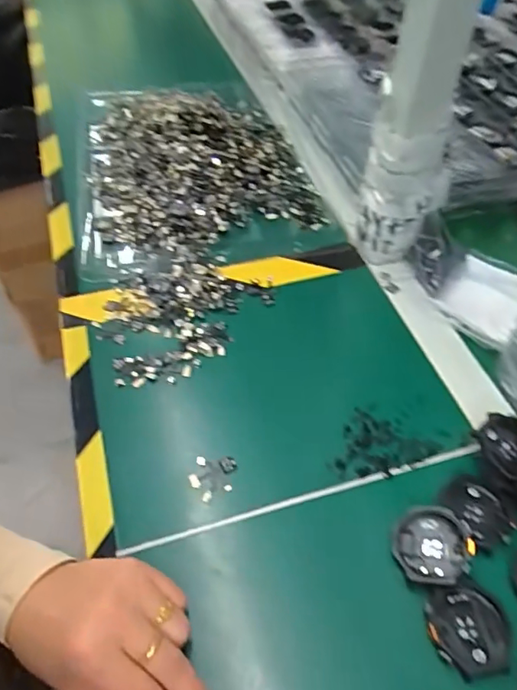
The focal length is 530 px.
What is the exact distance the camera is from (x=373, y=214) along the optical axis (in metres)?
0.501

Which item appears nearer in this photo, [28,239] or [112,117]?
[112,117]

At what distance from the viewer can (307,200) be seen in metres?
0.606

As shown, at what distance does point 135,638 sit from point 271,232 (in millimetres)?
402

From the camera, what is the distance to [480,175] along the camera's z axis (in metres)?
0.597

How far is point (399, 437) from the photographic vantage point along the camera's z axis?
0.419 meters

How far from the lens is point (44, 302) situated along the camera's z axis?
1.324 metres

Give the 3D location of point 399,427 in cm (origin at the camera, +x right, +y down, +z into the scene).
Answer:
(11.1, 6.5, 42.2)

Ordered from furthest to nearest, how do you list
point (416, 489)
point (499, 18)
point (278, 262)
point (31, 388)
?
point (31, 388), point (499, 18), point (278, 262), point (416, 489)

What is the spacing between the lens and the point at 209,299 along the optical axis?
0.504 metres

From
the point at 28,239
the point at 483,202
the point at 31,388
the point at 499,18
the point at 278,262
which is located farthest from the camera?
the point at 31,388

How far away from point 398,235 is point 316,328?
0.403ft

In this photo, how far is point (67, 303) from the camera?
19.54 inches

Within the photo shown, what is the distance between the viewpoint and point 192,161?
0.634 metres

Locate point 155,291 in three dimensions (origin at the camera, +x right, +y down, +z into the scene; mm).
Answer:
(-98, -51, 508)

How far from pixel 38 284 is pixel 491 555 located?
118.6cm

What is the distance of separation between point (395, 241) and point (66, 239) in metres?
0.337

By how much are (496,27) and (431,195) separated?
29.76 inches

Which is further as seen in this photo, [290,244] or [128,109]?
[128,109]

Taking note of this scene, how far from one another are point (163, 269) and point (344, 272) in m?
0.179

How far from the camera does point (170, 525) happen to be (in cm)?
50.7

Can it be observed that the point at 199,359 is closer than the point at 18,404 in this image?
Yes

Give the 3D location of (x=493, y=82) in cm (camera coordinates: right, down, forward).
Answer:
(31.7, -35.4, 72.0)
